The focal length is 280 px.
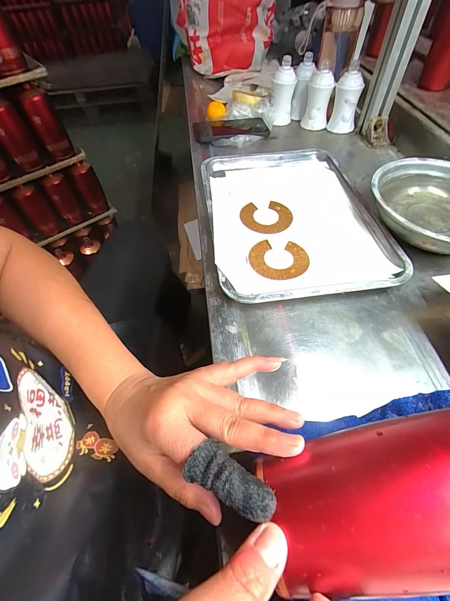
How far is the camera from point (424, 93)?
69.6 centimetres

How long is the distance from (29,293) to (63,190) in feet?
3.006

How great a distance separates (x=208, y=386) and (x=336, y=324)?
19.8 cm

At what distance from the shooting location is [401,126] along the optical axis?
63.3cm

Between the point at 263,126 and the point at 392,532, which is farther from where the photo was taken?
the point at 263,126

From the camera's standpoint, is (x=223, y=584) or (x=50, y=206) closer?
(x=223, y=584)

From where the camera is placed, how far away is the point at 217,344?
1.054 ft

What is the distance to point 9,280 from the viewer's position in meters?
0.278

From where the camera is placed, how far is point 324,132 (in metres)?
0.650

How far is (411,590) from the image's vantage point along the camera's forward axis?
14.5 centimetres

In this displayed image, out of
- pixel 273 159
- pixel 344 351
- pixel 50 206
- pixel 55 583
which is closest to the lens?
pixel 55 583

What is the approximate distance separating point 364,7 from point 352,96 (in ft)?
0.507

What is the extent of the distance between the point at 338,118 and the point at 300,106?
105mm

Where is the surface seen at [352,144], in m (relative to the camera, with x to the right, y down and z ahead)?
(0.274, -0.335, 0.600)

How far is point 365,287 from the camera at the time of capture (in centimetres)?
35.3

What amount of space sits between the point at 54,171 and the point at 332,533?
1165 millimetres

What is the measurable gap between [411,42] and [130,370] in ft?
2.337

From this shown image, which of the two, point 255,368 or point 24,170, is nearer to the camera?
point 255,368

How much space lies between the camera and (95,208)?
110.4cm

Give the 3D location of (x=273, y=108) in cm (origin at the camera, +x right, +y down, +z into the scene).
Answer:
(11.4, -45.1, 65.7)

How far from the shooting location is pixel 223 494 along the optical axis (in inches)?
6.39

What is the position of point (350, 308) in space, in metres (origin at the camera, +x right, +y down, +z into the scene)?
(0.160, 0.011, 0.356)

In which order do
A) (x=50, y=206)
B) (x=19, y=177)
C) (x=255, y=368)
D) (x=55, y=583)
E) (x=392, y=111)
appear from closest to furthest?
1. (x=55, y=583)
2. (x=255, y=368)
3. (x=392, y=111)
4. (x=19, y=177)
5. (x=50, y=206)
